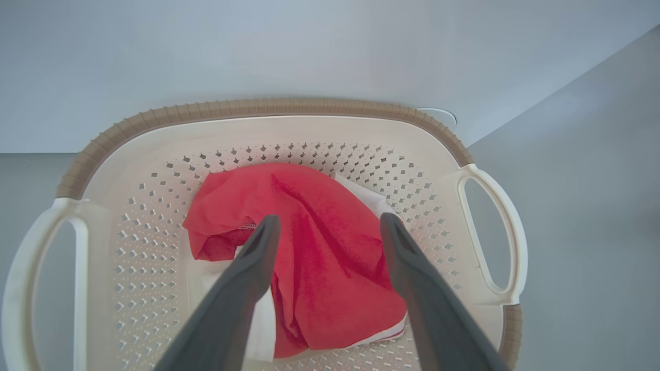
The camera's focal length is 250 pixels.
Farther one, point (207,47) or point (370,67)? Point (370,67)
Would point (140,21) be farther from the viewpoint than point (455,53)? (yes/no) No
Tell me the distance between the camera and point (162,116). Measure in millimeters. A rough figure will do. 180 millimetres
Not the pixel distance, the real one: how far is point (455,53) from point (162,116) in millimeters? A rough figure will do. 206 millimetres
Could you check which is nearer to the camera, point (163,112) or point (133,17)? Point (133,17)
